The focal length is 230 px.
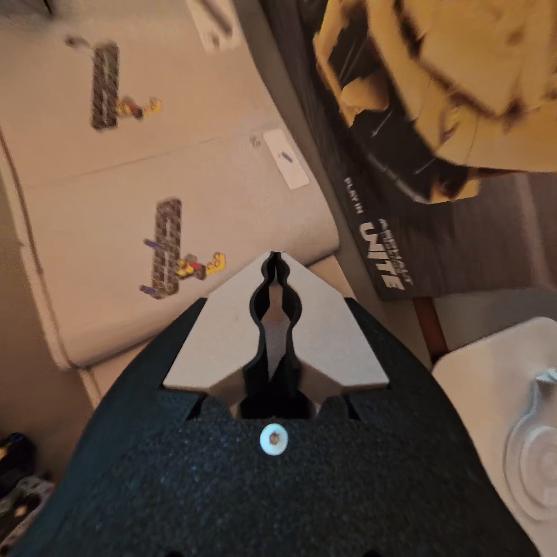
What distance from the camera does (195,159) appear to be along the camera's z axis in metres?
0.173

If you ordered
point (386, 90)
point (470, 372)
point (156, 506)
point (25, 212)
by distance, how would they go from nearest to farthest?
point (156, 506) → point (386, 90) → point (25, 212) → point (470, 372)

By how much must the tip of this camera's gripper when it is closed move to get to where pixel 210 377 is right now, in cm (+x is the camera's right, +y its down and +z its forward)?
(-1.8, 4.3, -8.6)

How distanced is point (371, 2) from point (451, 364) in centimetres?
24.9

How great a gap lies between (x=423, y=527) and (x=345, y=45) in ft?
0.681

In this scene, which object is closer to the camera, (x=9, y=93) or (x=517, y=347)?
(x=9, y=93)

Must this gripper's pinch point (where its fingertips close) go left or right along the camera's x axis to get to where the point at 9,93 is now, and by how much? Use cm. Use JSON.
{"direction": "left", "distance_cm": 18.3}

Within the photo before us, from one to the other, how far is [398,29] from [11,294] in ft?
0.853

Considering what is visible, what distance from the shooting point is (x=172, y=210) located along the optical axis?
0.161 metres

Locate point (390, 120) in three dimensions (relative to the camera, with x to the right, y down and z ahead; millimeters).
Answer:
(63, -88, 131)

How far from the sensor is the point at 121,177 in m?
0.162

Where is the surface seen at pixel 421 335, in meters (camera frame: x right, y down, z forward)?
(0.124, 0.049, 0.202)

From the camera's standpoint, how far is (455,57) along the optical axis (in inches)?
3.74

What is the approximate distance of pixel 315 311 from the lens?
0.090 m

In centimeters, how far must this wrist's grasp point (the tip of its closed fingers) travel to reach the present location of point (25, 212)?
16.7

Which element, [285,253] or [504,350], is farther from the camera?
[504,350]

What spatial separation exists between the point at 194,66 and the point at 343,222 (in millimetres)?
174

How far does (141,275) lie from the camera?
0.146 metres

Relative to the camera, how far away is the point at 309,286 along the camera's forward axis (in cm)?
10.2

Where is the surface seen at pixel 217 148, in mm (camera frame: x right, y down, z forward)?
(-47, -99, 178)

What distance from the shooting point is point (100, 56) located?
174 mm

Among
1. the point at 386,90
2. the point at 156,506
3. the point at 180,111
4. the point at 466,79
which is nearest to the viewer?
the point at 156,506

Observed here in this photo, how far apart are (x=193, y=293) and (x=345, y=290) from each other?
115 mm

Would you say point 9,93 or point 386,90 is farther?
point 9,93

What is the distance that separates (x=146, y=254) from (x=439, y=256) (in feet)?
0.582

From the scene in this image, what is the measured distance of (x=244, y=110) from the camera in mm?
189

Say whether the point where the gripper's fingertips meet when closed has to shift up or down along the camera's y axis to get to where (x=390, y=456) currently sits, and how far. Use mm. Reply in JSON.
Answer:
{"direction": "down", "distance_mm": 51}
